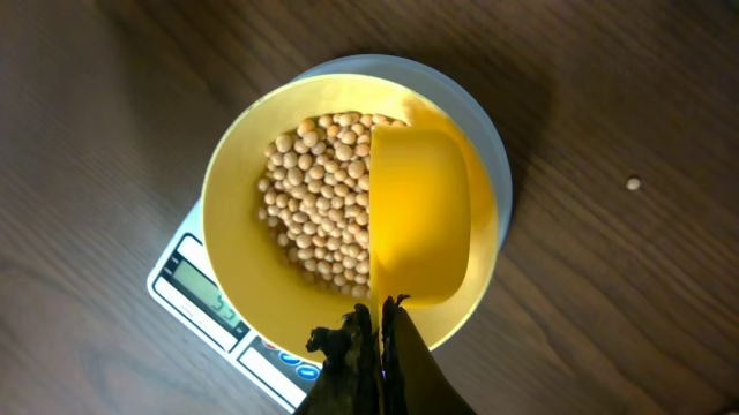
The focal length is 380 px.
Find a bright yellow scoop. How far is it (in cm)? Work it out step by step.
Position in the image: (419, 195)
Edges: (420, 128), (420, 306)
Apparent size = 306 - 128 = 178 px
Physical size ≈ 5.6 cm
Depth = focal length * physical size / apparent size = 380 * 5.6 / 178 = 12.0 cm
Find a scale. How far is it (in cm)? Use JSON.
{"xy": [180, 281], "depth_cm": 23.6}
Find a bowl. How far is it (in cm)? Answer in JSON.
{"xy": [281, 306], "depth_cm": 17.4}
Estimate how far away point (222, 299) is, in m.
0.234
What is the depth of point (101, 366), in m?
0.278
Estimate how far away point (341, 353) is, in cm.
7.1
